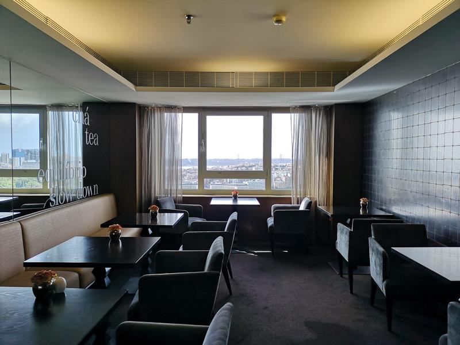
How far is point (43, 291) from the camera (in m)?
1.728
